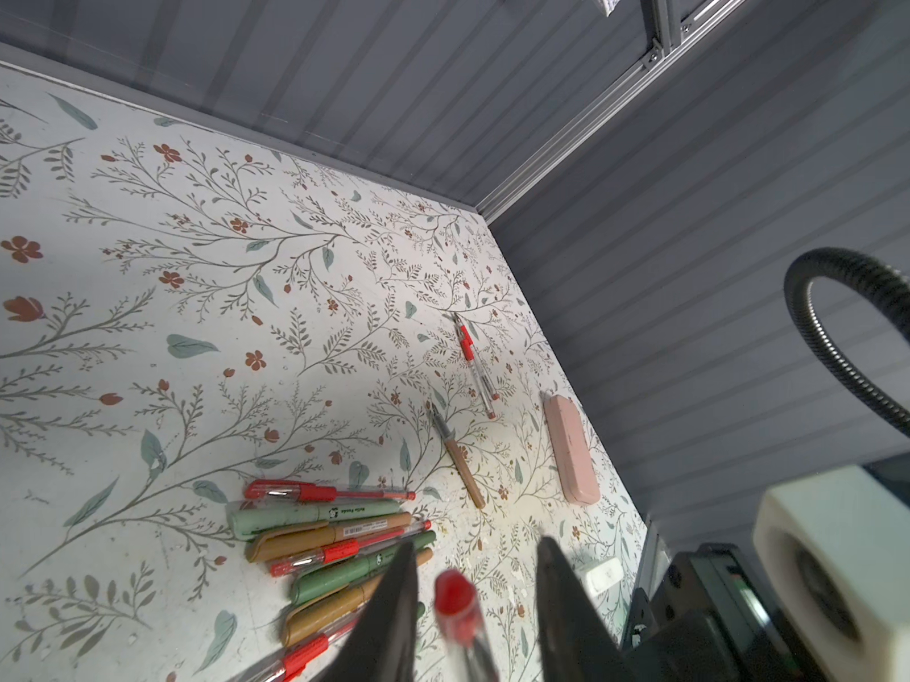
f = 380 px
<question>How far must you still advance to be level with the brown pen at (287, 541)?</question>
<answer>112mm</answer>
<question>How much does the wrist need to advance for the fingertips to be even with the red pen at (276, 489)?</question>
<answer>137mm</answer>
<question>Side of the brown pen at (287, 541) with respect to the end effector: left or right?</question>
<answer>left</answer>
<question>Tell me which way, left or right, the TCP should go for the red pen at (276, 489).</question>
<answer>left</answer>
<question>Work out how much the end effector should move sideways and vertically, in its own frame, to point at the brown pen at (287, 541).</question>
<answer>left: 127mm / down: 143mm</answer>
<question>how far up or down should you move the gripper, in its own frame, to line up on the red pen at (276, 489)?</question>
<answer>down: 124mm</answer>
